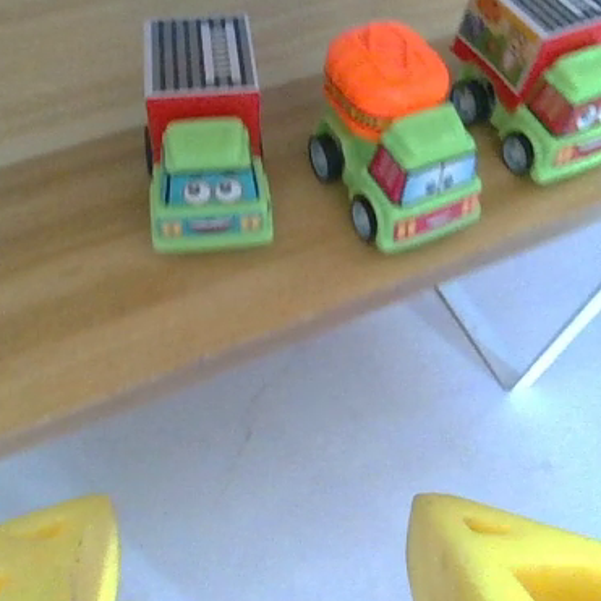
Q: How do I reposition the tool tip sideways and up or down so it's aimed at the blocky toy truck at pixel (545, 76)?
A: 2.9 inches to the right, then 2.0 inches up
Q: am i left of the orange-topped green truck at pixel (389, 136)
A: yep
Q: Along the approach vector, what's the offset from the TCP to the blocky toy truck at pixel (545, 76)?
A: approx. 4.0 inches
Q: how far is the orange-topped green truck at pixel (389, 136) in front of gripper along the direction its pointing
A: approx. 3.1 inches
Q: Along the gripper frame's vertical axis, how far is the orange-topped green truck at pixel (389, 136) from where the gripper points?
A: 1.6 inches up
